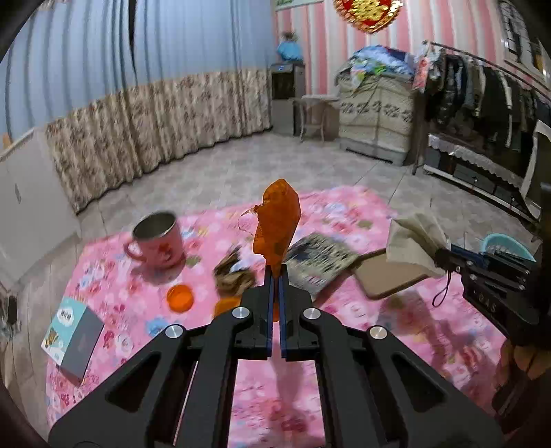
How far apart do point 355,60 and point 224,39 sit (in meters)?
1.537

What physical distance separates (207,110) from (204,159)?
653mm

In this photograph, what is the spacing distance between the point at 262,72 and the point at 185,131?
1.347 metres

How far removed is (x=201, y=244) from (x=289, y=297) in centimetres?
28.8

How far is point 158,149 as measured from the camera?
194.2 cm

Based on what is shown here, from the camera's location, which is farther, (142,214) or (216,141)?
(216,141)

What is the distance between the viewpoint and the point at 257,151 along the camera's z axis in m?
2.210

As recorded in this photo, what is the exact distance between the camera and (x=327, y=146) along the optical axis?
7.508 ft

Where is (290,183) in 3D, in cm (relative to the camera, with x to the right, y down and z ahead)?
(10.6, -26.0, 154.9)

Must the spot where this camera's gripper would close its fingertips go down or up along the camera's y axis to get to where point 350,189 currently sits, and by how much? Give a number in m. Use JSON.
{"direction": "up", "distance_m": 0.107}

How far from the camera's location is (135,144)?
1697 millimetres

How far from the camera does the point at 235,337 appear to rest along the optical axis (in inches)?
2.64

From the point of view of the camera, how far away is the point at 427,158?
5.361 ft

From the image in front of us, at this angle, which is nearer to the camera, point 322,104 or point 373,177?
point 373,177

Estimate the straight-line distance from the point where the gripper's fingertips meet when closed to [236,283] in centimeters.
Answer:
14.9

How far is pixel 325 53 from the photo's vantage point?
2021 mm

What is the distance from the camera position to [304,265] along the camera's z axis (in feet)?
0.926

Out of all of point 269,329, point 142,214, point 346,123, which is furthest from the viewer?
point 346,123

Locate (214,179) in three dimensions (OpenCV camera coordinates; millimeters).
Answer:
(-501, -326, 1685)

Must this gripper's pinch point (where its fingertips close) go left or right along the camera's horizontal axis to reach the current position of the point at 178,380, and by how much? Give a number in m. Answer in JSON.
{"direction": "left", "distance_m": 0.030}

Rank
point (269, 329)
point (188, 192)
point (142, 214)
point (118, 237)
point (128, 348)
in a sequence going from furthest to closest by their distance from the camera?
point (188, 192) → point (142, 214) → point (118, 237) → point (128, 348) → point (269, 329)

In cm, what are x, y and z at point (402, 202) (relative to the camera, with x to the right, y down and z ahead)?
(87.8, -11.7, 129.4)

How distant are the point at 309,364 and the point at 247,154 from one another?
2.140 meters

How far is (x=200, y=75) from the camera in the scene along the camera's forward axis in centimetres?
190.2

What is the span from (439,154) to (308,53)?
2033 mm

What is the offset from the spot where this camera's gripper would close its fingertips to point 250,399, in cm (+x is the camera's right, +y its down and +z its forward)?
(-2.5, 14.5, 2.3)

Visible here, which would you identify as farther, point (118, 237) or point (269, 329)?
point (118, 237)
